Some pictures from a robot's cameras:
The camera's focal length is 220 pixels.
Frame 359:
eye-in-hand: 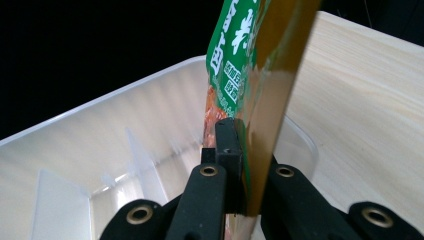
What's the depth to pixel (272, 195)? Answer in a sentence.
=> The picture puts pixel (272, 195) at a depth of 0.065m.
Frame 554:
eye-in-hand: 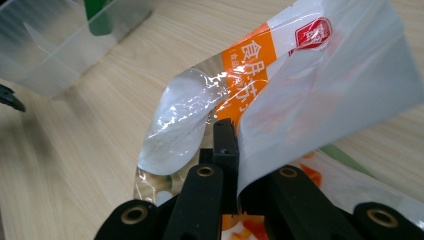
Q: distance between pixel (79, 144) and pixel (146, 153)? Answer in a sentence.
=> The segment joining pixel (79, 144) and pixel (146, 153) has a length of 0.138m.
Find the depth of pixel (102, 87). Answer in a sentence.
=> The depth of pixel (102, 87) is 0.299m.
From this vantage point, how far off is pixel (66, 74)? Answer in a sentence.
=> The depth of pixel (66, 74) is 0.311m.
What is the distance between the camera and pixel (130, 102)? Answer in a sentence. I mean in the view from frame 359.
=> The camera is separated from pixel (130, 102) by 0.182m.
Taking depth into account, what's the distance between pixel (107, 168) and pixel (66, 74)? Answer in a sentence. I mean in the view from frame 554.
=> A straight line from pixel (107, 168) to pixel (66, 74) would be 0.178m long.
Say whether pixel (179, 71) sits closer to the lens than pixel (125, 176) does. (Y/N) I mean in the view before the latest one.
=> Y
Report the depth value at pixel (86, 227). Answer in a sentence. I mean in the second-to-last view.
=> Seen from the camera, pixel (86, 227) lies at a depth of 0.204m.
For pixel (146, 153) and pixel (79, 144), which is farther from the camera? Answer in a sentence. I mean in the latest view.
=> Of pixel (146, 153) and pixel (79, 144), the camera is farther from pixel (79, 144).
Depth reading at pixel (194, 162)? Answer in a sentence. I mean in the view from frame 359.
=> Seen from the camera, pixel (194, 162) lies at a depth of 0.226m.
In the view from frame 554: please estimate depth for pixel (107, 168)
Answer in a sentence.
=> Pixel (107, 168) lies at roughly 0.222m from the camera.
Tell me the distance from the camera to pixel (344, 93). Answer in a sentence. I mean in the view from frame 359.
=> The estimated depth of pixel (344, 93) from the camera is 0.251m.
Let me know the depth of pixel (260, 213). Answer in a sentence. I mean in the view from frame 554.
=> Relative to the camera, pixel (260, 213) sits at a depth of 0.076m.
